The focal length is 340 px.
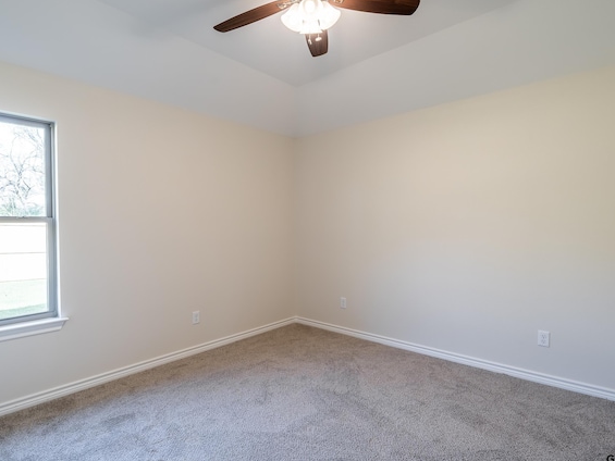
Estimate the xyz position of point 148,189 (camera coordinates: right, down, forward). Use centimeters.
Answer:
(-139, -36, 292)

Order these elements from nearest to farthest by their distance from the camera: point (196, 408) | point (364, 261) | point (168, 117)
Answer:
point (196, 408) < point (168, 117) < point (364, 261)

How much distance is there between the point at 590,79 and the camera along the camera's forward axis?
2.45m

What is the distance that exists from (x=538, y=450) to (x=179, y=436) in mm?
2043

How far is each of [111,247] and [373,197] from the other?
2533 millimetres

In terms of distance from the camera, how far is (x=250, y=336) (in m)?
3.75

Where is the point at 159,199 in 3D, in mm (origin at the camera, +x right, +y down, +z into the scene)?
(-1327, -278, 2985)

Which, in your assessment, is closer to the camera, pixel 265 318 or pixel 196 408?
pixel 196 408

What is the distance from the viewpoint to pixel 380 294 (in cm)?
359

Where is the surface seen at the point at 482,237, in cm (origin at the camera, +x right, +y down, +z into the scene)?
(153, 6, 295)

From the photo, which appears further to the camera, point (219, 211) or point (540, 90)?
point (219, 211)

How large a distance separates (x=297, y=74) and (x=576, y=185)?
2462mm

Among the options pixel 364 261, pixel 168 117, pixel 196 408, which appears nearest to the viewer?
pixel 196 408

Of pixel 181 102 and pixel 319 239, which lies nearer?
pixel 181 102

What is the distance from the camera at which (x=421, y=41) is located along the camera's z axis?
2596 millimetres

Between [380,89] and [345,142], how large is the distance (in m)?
0.80

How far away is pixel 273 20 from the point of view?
235 cm

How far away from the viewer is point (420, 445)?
192cm

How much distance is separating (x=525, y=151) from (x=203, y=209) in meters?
2.88

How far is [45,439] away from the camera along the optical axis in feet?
6.36

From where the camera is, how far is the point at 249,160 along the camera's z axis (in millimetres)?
3773

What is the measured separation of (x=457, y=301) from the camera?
10.1 feet

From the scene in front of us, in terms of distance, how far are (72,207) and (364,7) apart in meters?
2.40
